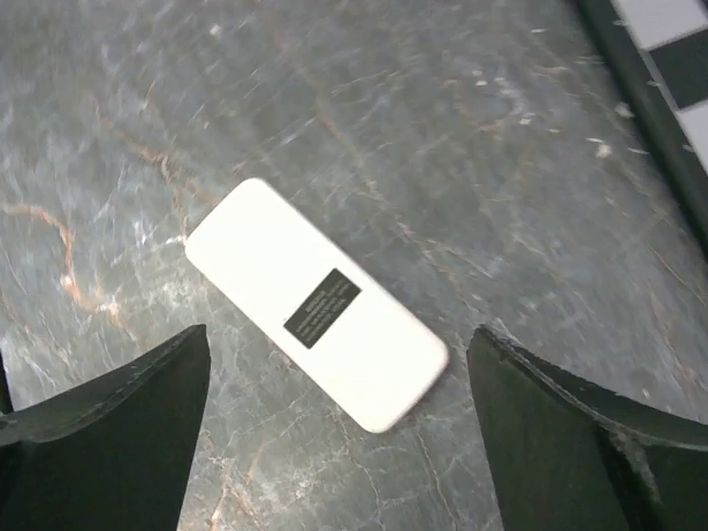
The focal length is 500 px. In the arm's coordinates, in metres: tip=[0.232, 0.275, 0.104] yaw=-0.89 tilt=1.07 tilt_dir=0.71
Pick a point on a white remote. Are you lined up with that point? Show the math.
White remote: pixel (330, 317)
Spot straight below the gripper: (348, 346)
Error right in the picture ≈ -0.008 m
Error up in the picture ≈ 0.013 m
Picture right, in the arm's axes = (cos(yaw), sin(yaw)) = (cos(-0.89), sin(-0.89)) = (0.629, -0.777)
Picture up, in the arm's axes = (-sin(yaw), cos(yaw)) = (0.777, 0.629)
Move = error right × picture right + error up × picture up = -0.008 × (0.629, -0.777) + 0.013 × (0.777, 0.629) = (0.005, 0.014) m
New position = tip + move = (0.232, 0.275) + (0.005, 0.014) = (0.237, 0.289) m
Length of the move = √(0.005² + 0.014²) = 0.015 m
Lined up (within 0.02 m)? 0.015 < 0.02, so yes
